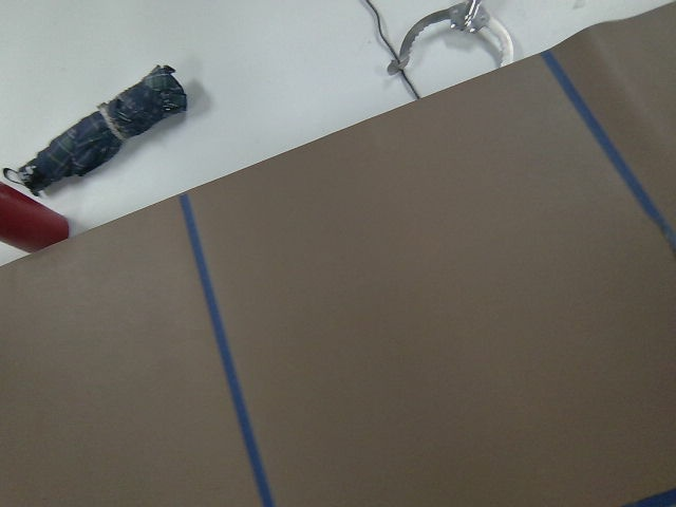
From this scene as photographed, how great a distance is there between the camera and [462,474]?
0.385 meters

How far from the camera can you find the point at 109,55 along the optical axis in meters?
0.731

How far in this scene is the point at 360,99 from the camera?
0.633 m

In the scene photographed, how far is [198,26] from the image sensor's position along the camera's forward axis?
2.361ft

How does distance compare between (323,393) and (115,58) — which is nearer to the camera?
(323,393)

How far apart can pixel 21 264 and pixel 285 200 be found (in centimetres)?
29.3

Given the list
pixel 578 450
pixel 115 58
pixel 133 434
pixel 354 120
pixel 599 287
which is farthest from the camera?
pixel 115 58

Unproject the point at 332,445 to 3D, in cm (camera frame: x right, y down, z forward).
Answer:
(-0.5, 15.7, 40.9)

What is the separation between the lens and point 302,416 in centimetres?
42.1

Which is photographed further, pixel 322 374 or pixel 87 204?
pixel 87 204

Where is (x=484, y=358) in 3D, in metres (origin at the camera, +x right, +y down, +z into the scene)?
(0.122, 0.085, 0.410)

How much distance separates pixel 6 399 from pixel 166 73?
42.1cm

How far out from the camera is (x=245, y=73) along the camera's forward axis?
0.678m

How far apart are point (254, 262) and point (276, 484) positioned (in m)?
0.197

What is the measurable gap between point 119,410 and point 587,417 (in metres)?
0.401

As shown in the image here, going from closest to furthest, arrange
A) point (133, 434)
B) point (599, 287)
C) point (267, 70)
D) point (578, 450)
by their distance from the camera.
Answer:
1. point (578, 450)
2. point (599, 287)
3. point (133, 434)
4. point (267, 70)

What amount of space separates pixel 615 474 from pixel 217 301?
0.359 metres

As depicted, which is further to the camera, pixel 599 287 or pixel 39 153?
pixel 39 153

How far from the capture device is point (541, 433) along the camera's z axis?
0.385 meters

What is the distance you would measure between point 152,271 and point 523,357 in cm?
35.4

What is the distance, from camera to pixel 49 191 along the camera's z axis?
671mm

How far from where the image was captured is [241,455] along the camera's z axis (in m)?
0.419

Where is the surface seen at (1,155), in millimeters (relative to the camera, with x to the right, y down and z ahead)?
(-486, -145, 706)
